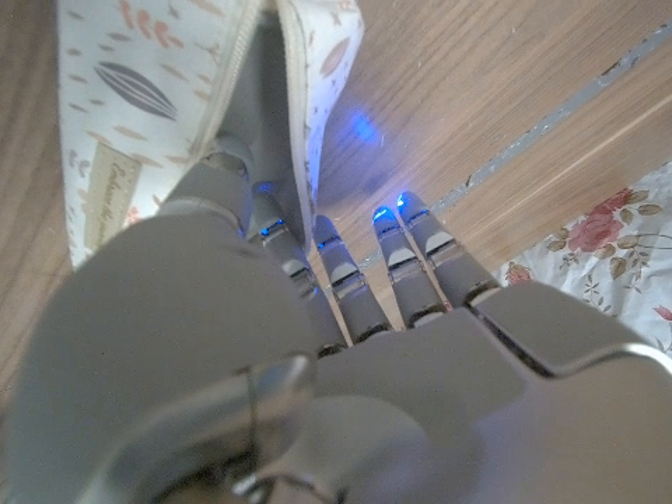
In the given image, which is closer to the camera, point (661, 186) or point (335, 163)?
point (335, 163)

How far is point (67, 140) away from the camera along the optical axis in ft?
0.408

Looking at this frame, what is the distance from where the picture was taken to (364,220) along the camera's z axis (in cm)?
24.0

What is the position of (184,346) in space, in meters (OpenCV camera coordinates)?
(-0.022, 0.013, 0.048)

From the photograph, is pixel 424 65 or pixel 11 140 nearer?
pixel 11 140

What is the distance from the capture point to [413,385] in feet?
0.200

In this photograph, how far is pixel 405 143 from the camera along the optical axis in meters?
0.188

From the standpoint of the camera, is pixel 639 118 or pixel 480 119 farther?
pixel 639 118

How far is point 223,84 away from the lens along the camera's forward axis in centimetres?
11.7

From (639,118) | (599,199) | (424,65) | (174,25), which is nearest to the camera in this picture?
(174,25)

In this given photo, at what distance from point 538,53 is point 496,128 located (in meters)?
0.045

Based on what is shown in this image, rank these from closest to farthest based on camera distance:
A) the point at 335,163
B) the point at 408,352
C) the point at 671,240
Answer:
the point at 408,352 → the point at 335,163 → the point at 671,240

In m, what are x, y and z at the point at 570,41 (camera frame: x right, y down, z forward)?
(0.132, -0.108, 0.164)

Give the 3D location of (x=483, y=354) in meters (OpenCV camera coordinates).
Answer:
(0.031, 0.020, 0.062)

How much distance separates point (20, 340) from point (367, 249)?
24.2cm

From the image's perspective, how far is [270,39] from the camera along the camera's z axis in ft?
0.363

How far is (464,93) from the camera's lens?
0.171 metres

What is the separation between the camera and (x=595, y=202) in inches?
14.60

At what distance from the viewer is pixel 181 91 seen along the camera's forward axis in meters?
0.117

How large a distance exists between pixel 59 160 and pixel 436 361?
0.519ft

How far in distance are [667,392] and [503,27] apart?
6.31 inches

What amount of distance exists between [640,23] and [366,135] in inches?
6.87

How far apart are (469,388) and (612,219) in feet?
1.494
